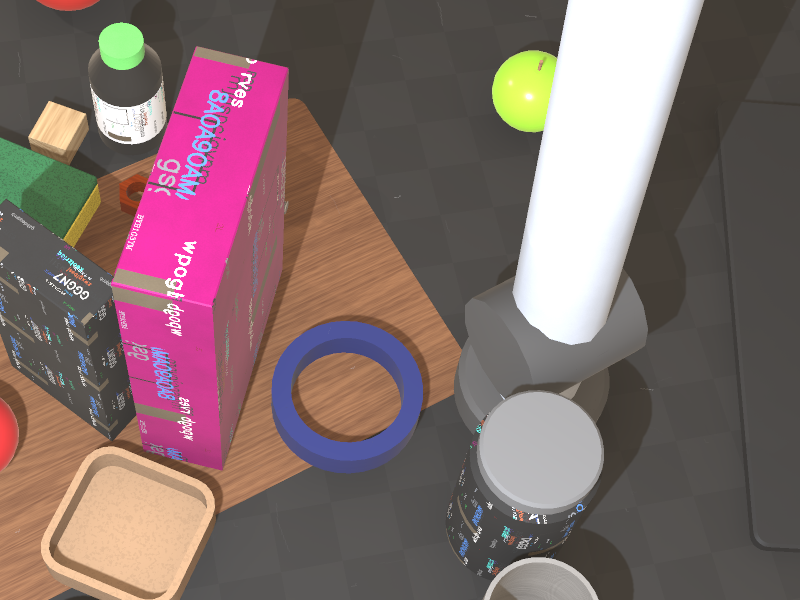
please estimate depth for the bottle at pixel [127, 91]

around 1000 millimeters

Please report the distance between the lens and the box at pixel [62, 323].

around 830 millimeters

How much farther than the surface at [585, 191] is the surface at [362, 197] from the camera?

around 326 millimeters

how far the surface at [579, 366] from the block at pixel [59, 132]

around 422 millimeters

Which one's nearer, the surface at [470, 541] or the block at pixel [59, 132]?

the surface at [470, 541]

